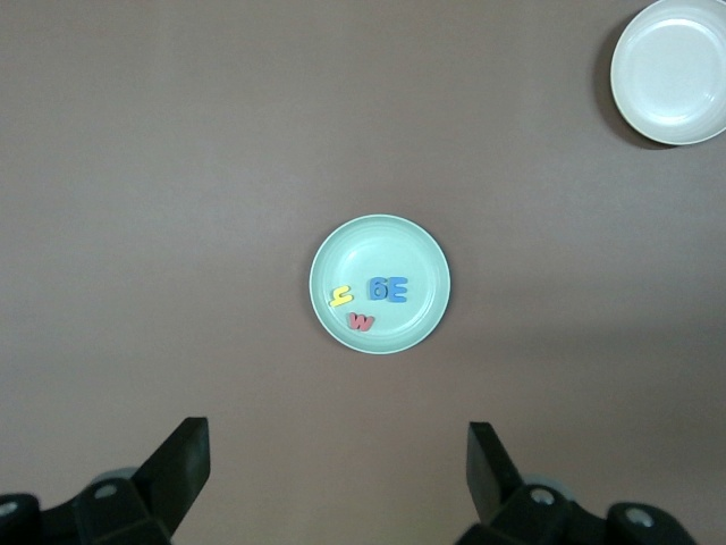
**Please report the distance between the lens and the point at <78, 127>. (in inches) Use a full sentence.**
The range from the camera to the point at <78, 127> is 25.2 in.

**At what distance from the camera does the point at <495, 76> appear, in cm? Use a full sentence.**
Measured from the camera, the point at <495, 76> is 62.6 cm away.

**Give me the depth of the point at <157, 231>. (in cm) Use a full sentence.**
The point at <157, 231> has a depth from the camera of 65.0 cm.

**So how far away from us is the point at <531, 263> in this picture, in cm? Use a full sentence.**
From the viewpoint of this photo, the point at <531, 263> is 64.7 cm away.

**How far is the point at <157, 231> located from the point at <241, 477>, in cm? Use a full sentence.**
The distance from the point at <157, 231> to the point at <241, 477> is 39.9 cm.

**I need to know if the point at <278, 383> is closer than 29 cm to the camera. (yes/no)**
no

